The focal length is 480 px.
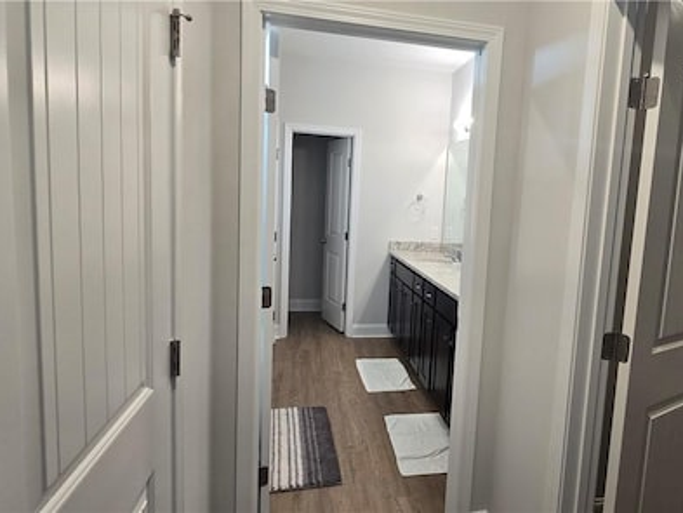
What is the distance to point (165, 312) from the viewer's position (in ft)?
3.80

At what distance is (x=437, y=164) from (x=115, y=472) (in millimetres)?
4292

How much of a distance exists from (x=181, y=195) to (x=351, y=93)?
3673 mm

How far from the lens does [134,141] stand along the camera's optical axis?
97 cm

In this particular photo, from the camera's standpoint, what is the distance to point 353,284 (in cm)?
478

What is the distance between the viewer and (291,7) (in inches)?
63.9

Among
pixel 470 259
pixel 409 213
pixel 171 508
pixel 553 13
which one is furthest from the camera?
pixel 409 213

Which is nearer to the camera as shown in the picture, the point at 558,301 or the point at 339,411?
the point at 558,301

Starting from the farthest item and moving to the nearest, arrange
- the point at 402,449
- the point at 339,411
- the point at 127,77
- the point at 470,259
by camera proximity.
the point at 339,411
the point at 402,449
the point at 470,259
the point at 127,77

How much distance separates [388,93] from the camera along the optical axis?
15.1 feet

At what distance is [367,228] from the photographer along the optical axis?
15.7 ft

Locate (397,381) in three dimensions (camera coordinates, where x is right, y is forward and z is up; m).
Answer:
(0.44, 3.60, -0.95)

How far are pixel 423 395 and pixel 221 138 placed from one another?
2368 millimetres

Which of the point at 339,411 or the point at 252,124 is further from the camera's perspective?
the point at 339,411

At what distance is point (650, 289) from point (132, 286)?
1.28 meters

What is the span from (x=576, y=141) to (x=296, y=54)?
3653 millimetres

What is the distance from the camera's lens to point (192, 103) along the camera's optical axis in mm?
1378

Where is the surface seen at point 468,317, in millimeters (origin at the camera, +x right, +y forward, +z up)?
(508, 1835, -241)

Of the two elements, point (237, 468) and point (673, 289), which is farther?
point (237, 468)

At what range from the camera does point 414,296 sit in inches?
146

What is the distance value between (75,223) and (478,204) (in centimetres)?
137

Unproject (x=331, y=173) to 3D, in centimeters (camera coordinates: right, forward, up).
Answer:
(-8, 526, 91)

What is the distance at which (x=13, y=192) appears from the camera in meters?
0.58
